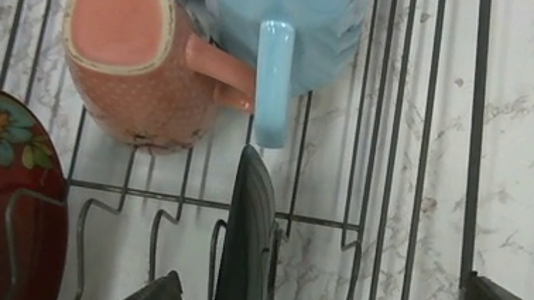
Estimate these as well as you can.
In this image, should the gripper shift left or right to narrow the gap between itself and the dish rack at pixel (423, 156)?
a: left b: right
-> b
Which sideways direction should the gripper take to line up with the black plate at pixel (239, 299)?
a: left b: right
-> a
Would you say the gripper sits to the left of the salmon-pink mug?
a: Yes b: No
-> b
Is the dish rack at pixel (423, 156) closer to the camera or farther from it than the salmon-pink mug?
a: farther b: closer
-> a
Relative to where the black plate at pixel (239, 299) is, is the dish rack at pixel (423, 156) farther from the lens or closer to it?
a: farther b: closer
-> a
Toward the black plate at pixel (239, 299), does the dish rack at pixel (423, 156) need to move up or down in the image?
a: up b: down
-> b
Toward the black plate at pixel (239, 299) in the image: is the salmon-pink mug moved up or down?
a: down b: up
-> a
